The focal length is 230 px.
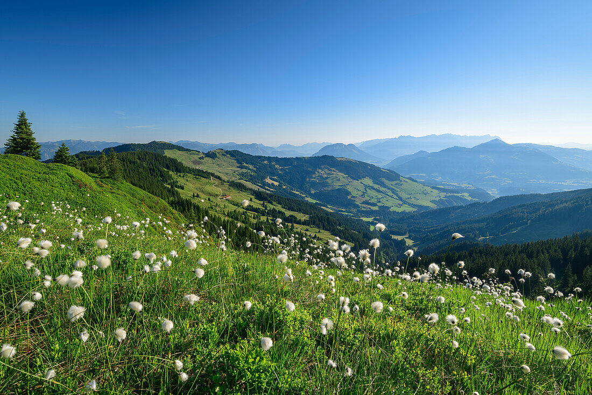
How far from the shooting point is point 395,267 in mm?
9906

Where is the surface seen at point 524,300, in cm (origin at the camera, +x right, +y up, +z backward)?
(908, -408, -908)

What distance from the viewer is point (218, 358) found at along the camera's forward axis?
280cm

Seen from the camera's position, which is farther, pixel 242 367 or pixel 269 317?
pixel 269 317

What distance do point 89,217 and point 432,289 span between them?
87.5 ft

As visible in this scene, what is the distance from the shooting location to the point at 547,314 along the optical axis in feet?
25.4

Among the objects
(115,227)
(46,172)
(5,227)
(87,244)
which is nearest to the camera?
(5,227)

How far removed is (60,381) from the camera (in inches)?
94.8

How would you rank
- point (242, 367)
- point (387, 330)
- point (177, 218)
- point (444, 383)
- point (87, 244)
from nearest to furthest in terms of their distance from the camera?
1. point (242, 367)
2. point (444, 383)
3. point (387, 330)
4. point (87, 244)
5. point (177, 218)

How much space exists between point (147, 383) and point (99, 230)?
972cm

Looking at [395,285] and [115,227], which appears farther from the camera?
[115,227]

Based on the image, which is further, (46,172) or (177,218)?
(177,218)

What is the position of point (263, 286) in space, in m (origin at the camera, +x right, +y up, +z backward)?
(-0.78, -2.12, -5.45)

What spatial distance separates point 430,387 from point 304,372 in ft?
5.67

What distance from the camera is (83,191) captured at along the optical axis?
130 feet

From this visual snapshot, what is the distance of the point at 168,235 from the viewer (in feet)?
41.4

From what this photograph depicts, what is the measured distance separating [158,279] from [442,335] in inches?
217

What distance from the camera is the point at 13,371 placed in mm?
2521

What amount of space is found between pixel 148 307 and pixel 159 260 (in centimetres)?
194

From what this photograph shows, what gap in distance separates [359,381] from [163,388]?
2.35 metres

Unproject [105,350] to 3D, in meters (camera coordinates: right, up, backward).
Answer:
(-2.42, -1.94, -2.90)

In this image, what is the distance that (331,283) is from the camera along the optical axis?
19.9ft

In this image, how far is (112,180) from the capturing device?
223ft
